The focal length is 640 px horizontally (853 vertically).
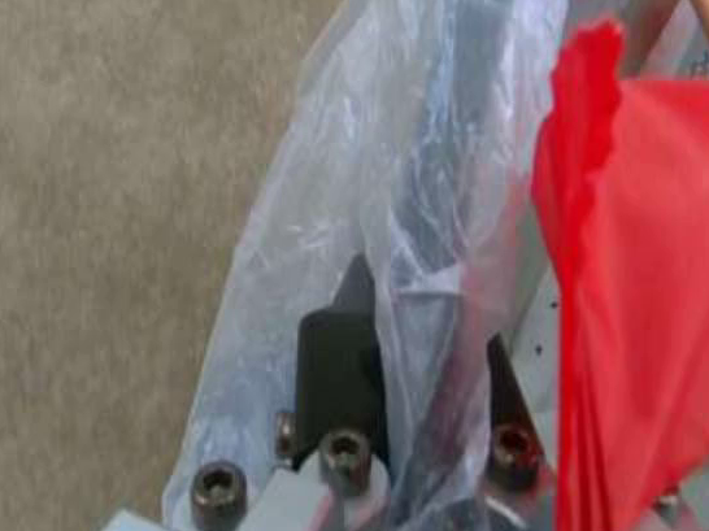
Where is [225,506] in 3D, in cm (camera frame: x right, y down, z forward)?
(-1.9, 2.7, 9.2)

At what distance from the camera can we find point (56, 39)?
42.9 cm

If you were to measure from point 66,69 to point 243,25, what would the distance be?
12.4cm

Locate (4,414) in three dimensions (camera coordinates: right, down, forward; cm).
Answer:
(-20.1, 6.4, 35.2)

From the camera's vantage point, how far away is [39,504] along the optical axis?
34.2 centimetres

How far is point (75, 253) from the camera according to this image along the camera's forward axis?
38.8cm

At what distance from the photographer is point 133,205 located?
404 mm

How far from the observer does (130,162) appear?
1.356ft

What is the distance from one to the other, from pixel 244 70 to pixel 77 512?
0.803ft

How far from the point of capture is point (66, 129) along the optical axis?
1.349 feet

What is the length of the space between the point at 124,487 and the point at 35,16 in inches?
9.95

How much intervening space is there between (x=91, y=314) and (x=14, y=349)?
0.149 ft

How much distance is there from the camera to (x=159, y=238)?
0.40 m

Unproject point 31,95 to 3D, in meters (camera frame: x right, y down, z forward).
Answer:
(-0.213, -0.084, 0.414)

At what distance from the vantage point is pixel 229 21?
0.46 metres

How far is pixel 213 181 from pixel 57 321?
118 millimetres

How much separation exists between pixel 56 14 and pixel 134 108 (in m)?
0.08

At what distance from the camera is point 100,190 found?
40.3cm
